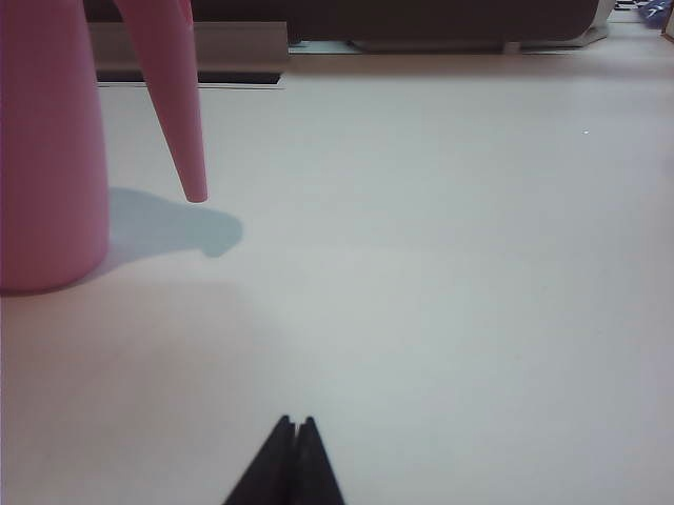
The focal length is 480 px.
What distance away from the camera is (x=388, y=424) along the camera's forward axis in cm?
22.8

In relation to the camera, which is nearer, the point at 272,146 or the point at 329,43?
the point at 272,146

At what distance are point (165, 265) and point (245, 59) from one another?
463 mm

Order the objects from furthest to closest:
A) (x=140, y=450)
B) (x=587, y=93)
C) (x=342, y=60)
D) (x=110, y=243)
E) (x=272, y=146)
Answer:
(x=342, y=60) → (x=587, y=93) → (x=272, y=146) → (x=110, y=243) → (x=140, y=450)

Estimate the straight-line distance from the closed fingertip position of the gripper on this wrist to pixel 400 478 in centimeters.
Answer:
13.2

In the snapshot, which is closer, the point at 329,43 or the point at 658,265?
the point at 658,265

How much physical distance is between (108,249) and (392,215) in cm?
21.1

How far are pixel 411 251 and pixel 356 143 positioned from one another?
183mm

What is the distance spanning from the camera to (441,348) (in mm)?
264

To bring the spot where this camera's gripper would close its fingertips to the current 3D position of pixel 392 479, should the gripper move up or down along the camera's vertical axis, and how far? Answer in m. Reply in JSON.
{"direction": "down", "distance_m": 0.062}

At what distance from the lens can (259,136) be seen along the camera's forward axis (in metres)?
0.500

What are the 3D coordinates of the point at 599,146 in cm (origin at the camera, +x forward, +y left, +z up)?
(45.8, -24.4, 9.9)

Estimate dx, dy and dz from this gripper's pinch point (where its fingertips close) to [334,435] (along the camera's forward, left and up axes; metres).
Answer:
(0.129, -0.005, -0.049)

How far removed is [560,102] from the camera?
0.549 metres

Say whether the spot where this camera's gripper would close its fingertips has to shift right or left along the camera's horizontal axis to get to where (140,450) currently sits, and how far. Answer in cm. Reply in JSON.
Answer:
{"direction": "left", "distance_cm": 8.4}

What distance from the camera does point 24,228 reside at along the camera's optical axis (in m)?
0.278

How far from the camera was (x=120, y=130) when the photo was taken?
519mm

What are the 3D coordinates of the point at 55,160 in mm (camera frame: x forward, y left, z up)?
(264, 158, 50)

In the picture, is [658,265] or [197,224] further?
[197,224]

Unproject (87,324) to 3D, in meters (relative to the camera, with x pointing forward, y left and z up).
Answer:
(0.288, 0.152, -0.044)

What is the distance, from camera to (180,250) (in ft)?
1.130

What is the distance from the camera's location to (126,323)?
0.287 metres

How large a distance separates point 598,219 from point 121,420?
34.1cm

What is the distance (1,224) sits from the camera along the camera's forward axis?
0.890 ft

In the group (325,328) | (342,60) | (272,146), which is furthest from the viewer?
(342,60)

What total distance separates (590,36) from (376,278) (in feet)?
2.100

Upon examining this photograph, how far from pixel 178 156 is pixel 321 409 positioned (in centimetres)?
16.2
